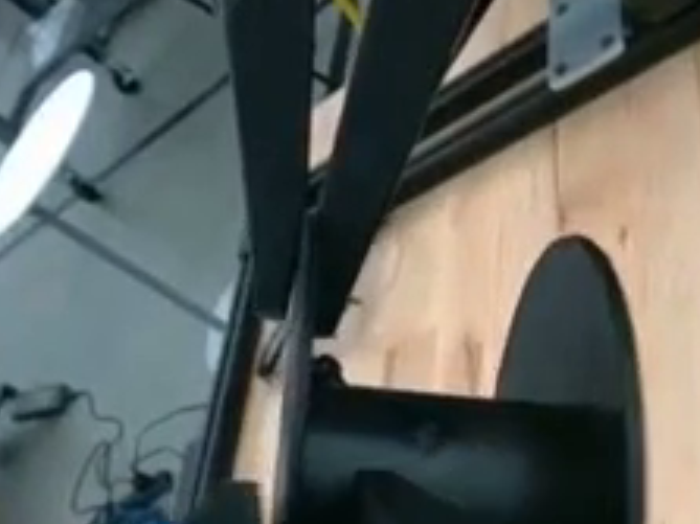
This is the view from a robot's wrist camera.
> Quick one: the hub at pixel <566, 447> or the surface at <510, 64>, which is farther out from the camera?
The surface at <510, 64>.
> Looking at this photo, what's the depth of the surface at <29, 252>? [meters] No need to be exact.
Roughly 3.74m.
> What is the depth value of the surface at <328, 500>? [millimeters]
Roughly 106mm.
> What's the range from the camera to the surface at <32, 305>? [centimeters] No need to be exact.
Its depth is about 343cm.
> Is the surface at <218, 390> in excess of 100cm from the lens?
no
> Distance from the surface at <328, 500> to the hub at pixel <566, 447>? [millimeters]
About 26mm.
